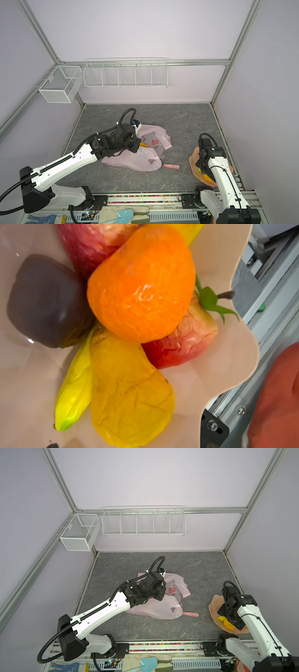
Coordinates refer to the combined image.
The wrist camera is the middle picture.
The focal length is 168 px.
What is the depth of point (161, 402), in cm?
10.5
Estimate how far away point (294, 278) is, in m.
0.209
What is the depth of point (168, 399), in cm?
10.8
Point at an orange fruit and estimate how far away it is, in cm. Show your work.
Position in the image: (141, 284)
Opposite edges: (115, 251), (180, 321)
Apparent size = √((180 - 115)² + (321 - 251)²) = 96 px
True size ≈ 4.7 cm
Depth = focal length × true size / apparent size = 168 × 4.7 / 96 = 8.2 cm
